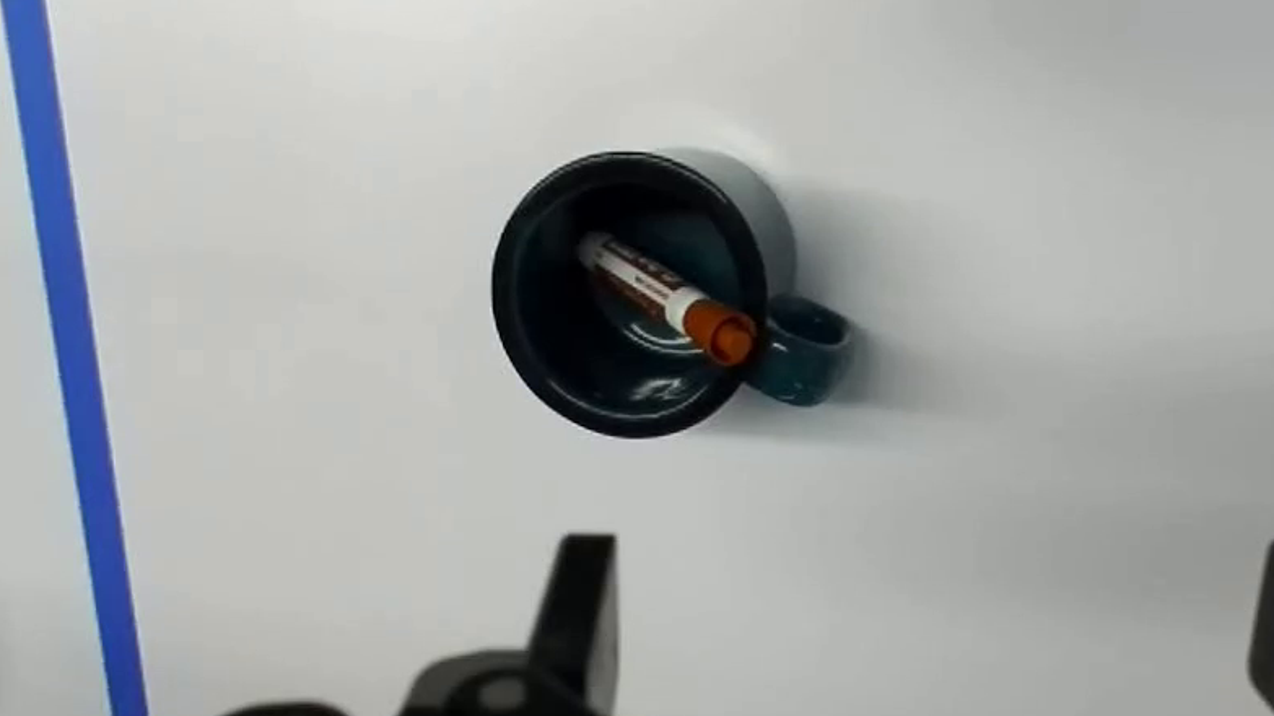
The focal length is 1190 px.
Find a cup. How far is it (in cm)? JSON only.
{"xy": [614, 370], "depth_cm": 46.2}
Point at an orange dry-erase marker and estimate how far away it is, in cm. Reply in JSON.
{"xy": [643, 280], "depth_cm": 43.9}
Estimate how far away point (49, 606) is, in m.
0.648
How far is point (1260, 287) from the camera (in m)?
0.464
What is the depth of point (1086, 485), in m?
0.503
